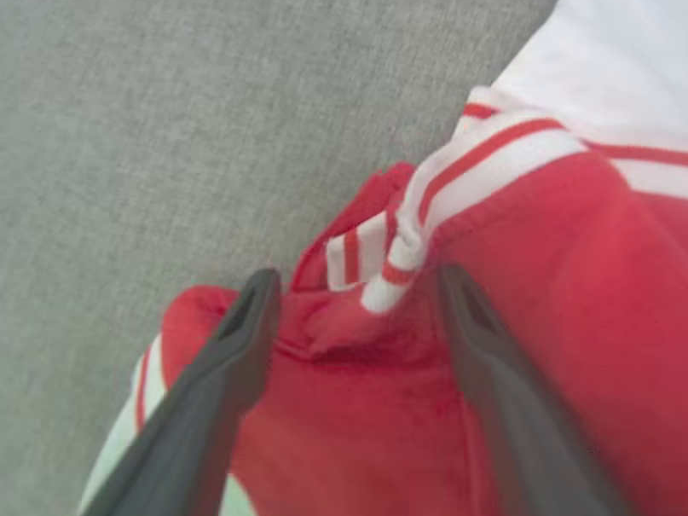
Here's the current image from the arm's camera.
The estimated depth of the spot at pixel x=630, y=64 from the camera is 4 in.
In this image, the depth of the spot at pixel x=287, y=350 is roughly 4 in.
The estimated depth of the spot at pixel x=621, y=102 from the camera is 4 in.
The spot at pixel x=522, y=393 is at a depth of 3 in.
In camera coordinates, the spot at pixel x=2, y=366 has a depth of 6 in.
